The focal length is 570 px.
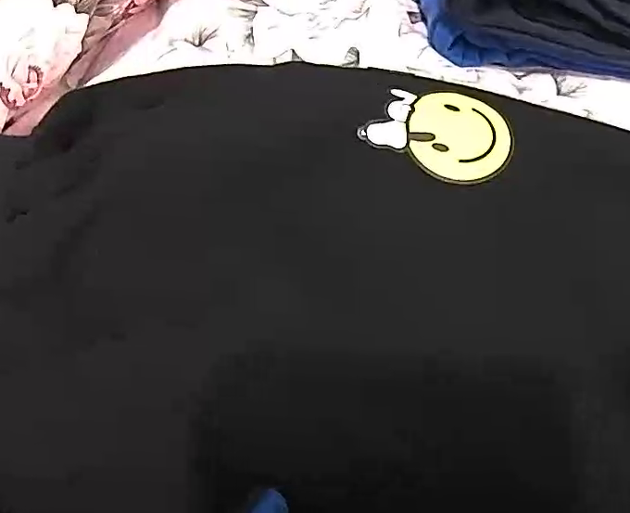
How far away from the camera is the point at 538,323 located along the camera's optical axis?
14.8 cm

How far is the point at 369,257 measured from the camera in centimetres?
15.9

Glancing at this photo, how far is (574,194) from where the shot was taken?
18.0 centimetres

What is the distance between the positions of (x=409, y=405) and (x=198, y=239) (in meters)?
0.075

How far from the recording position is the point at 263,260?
16.0 centimetres

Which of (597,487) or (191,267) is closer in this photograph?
(597,487)

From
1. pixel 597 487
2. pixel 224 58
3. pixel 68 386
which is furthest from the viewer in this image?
pixel 224 58

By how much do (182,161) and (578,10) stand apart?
0.187 meters

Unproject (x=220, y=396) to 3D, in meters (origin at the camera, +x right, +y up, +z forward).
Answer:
(-0.025, -0.034, 0.142)

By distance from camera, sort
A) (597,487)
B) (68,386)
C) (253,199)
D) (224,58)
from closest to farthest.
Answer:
(597,487) < (68,386) < (253,199) < (224,58)

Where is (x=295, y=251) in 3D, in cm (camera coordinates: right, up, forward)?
(-0.6, 0.1, 16.1)

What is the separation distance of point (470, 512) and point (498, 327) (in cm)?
5.0

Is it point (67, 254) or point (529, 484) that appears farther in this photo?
point (67, 254)

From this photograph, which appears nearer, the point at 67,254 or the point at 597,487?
the point at 597,487

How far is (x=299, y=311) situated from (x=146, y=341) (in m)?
0.044

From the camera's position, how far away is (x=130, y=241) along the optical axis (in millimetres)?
165

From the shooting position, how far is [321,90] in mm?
204

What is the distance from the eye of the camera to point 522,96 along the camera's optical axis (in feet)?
0.826

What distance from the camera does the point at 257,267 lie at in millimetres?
159

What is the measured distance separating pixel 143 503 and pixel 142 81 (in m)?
0.150

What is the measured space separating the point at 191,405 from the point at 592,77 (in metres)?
0.250

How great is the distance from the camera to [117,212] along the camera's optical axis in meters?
0.170

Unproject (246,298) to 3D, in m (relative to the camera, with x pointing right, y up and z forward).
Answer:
(-0.019, -0.011, 0.155)
